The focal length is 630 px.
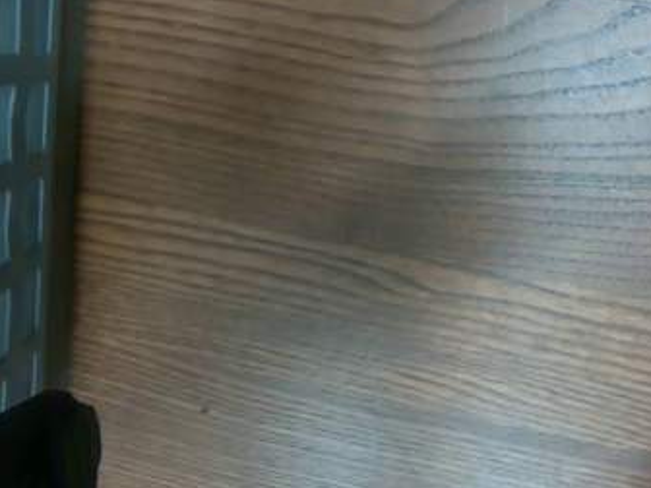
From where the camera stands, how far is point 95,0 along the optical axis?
0.278m

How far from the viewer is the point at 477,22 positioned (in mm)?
250

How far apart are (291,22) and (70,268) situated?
0.154 meters

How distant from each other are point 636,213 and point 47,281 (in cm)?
25.2

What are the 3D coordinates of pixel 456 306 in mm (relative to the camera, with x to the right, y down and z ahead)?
(59, 28, 283)

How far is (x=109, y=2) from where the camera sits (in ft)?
0.909

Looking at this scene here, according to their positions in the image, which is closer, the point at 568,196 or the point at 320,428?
the point at 568,196

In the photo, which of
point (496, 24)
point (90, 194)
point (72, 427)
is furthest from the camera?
point (90, 194)

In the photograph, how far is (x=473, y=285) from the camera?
0.279 meters

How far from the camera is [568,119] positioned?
0.830 feet

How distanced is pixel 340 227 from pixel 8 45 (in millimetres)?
144

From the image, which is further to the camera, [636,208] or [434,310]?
[434,310]

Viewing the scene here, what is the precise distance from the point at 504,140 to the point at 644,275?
0.086 m

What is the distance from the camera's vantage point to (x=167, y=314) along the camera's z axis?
0.310 m

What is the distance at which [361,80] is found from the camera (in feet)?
0.870

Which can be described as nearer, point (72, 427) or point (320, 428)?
point (72, 427)

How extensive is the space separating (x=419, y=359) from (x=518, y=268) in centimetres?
6.2

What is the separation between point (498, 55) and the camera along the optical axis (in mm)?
252

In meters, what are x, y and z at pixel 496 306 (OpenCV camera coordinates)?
(0.077, 0.028, 0.279)

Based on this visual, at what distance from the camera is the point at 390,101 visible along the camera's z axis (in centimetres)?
26.5

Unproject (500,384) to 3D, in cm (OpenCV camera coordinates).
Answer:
(8.1, 6.5, 28.8)

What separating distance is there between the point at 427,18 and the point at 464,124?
47mm

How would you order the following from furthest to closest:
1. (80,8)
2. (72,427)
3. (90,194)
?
1. (90,194)
2. (80,8)
3. (72,427)
